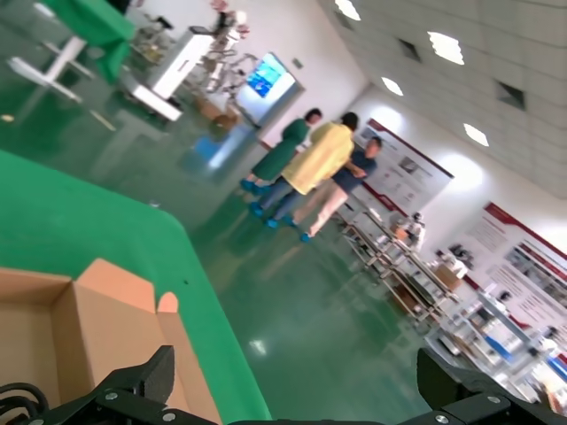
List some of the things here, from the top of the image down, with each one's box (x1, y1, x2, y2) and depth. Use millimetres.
1. green covered table: [9, 0, 135, 102], 2317 mm
2. white machine cabinet: [122, 27, 215, 121], 3521 mm
3. blue display screen: [247, 53, 287, 98], 5884 mm
4. open cardboard box: [195, 96, 240, 131], 5673 mm
5. white wall poster: [355, 120, 454, 216], 5634 mm
6. green covered table: [0, 151, 270, 424], 579 mm
7. white wall poster: [454, 204, 567, 345], 4499 mm
8. small brown box: [390, 225, 408, 241], 4780 mm
9. open cardboard box: [0, 259, 221, 423], 423 mm
10. open cardboard box: [434, 265, 462, 291], 4180 mm
11. small brown box: [392, 285, 419, 313], 4461 mm

